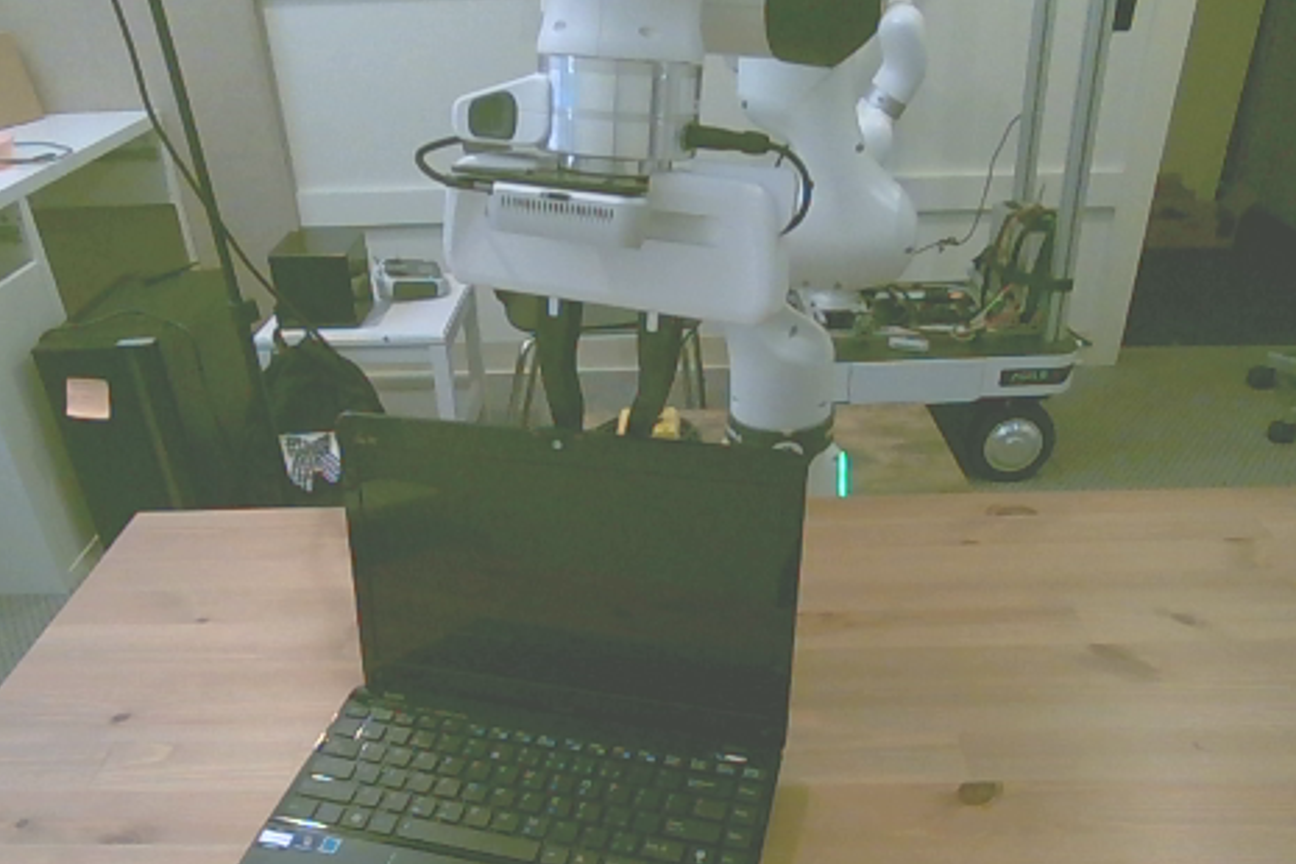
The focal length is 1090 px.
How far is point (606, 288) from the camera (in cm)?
59.8
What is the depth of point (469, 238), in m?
0.619
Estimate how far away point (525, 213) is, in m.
0.603
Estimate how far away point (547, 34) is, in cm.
54.0
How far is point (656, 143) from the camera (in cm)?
54.7
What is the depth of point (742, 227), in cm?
55.6
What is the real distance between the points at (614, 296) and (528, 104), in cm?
10.7
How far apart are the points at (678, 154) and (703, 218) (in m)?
0.034
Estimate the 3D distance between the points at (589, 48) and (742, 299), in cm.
14.2
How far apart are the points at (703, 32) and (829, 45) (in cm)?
6.9
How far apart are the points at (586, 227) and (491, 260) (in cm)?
6.3
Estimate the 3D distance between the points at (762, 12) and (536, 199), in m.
0.155
